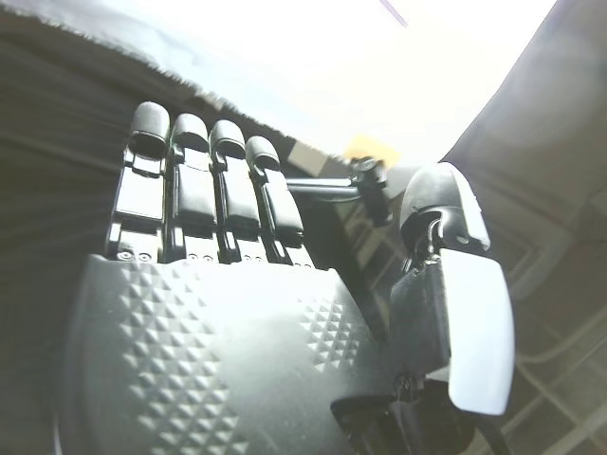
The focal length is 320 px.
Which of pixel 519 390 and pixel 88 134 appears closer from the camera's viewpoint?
pixel 88 134

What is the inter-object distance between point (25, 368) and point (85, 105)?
0.485m

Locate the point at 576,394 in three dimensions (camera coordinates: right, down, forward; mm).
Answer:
(1580, 871, 1836)

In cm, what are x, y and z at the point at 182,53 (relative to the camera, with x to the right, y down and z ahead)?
(-16.6, -25.1, 39.6)

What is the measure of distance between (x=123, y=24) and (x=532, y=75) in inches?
98.41

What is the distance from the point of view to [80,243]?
479 millimetres

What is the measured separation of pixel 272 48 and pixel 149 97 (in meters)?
0.428

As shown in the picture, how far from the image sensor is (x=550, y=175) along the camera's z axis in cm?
192.0

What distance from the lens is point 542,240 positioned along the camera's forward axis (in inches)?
76.78

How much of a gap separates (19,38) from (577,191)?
247.2 centimetres

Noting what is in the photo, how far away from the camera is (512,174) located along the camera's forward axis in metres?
2.054

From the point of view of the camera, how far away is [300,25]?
425 mm

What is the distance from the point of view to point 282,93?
46.9cm

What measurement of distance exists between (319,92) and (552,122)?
213.0 centimetres

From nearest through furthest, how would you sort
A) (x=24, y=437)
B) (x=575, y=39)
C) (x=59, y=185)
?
(x=24, y=437) < (x=59, y=185) < (x=575, y=39)

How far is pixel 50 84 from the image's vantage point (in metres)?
0.553

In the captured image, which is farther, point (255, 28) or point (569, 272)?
point (569, 272)

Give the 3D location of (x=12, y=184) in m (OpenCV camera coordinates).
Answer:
(-0.446, -0.098, 0.453)

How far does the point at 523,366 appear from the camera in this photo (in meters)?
2.006

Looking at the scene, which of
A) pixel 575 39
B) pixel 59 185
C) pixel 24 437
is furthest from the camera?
pixel 575 39

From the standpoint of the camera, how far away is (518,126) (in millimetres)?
2050

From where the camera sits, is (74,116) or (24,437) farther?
(74,116)

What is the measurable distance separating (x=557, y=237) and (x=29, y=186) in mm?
2408
